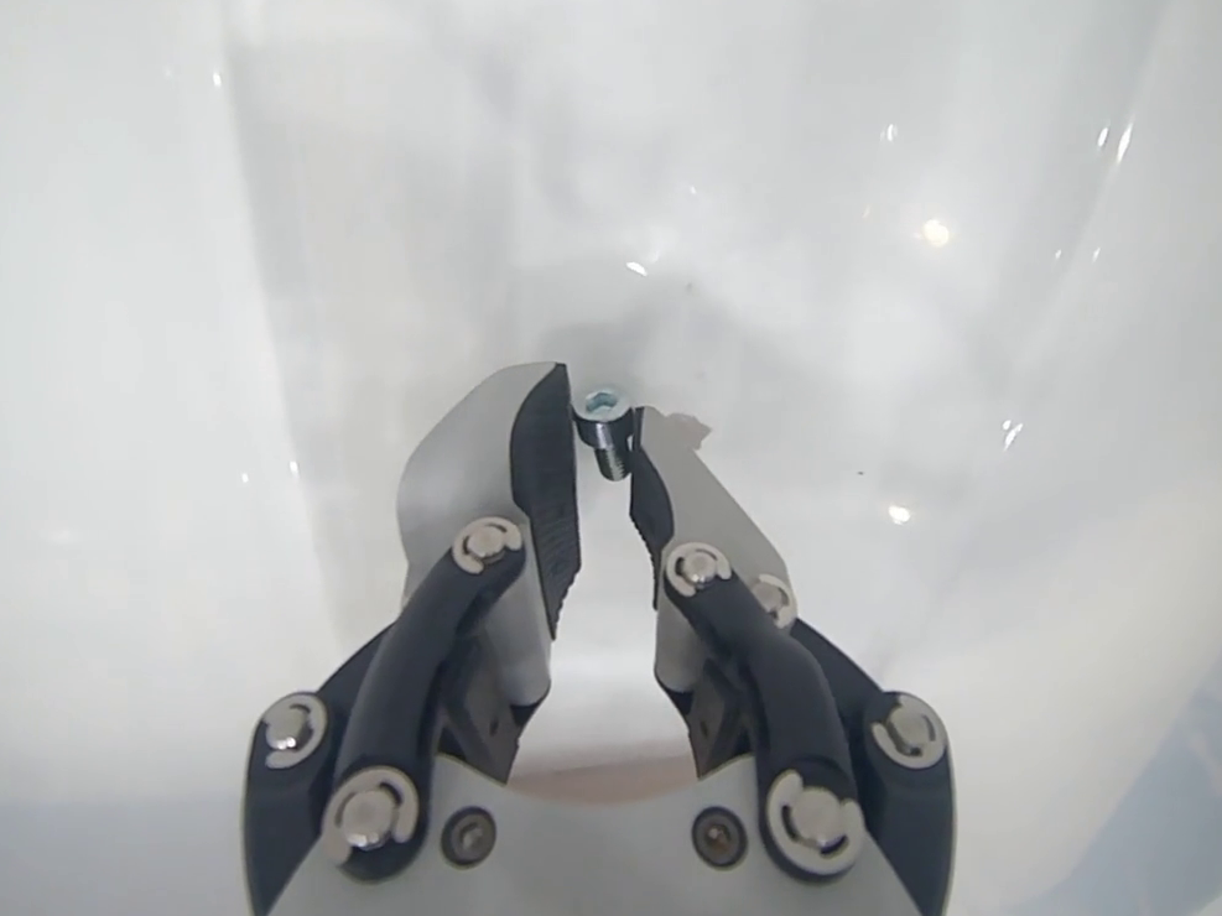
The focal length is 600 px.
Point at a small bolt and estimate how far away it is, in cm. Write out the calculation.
Position in the image: (603, 435)
Edges: (603, 389), (608, 479)
Size in pixels = √((608 - 603)² + (479 - 389)²) = 90 px
True size ≈ 2.0 cm
Distance = focal length × true size / size in pixels = 600 × 2.0 / 90 = 13.3 cm
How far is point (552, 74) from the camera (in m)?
0.099
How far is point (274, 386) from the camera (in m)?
0.116
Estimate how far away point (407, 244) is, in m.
0.108
